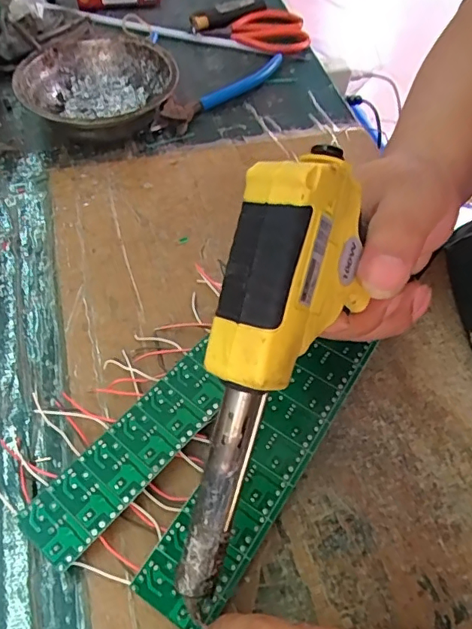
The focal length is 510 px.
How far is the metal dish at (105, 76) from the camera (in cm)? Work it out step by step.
Endpoints: (12, 89), (178, 72)
Real size ≈ 13.8 cm
Apparent size = √((178 - 12)² + (89 - 72)²) = 167 px
Distance = focal length × real size / apparent size = 510 × 13.8 / 167 = 42.1 cm
